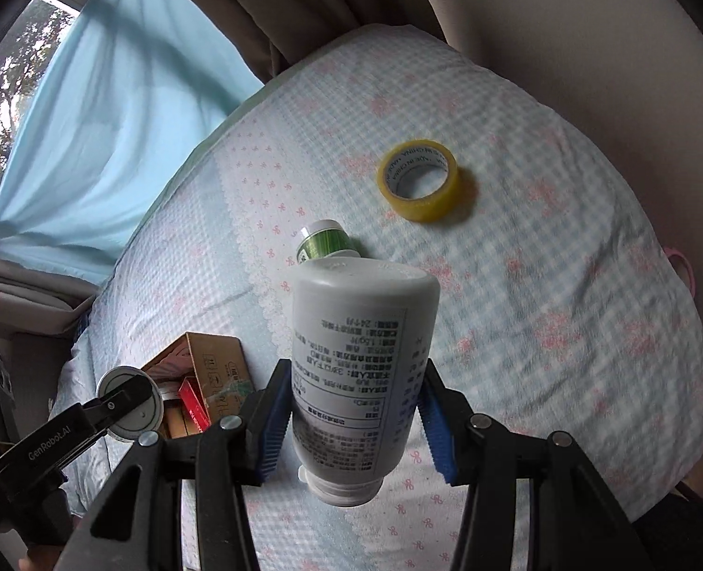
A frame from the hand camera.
**Question:** Where along the depth axis is the spot at pixel [104, 299], counting from the camera? (Unit: inches) Roughly is fine.
**Answer:** 30

**Question:** So which is further, the spot at pixel [273, 117] or the spot at pixel [499, 259]?
**Answer:** spot at pixel [273, 117]

**Question:** Depth to the spot at pixel [208, 407], please. (Unit: inches) Roughly is fine.
**Answer:** 12

